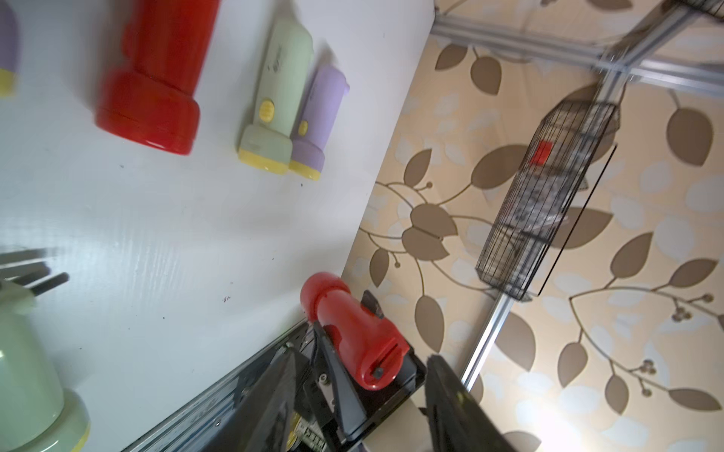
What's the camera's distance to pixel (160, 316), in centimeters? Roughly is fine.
Looks like 23 cm.
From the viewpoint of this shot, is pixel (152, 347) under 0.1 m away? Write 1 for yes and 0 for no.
0
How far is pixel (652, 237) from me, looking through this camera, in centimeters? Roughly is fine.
It's roughly 55 cm from the lens.
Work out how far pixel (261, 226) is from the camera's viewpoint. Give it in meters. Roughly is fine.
I'd say 0.32 m.
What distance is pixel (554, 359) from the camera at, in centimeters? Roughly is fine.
Around 62 cm.
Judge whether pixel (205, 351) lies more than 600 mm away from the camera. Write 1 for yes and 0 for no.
0
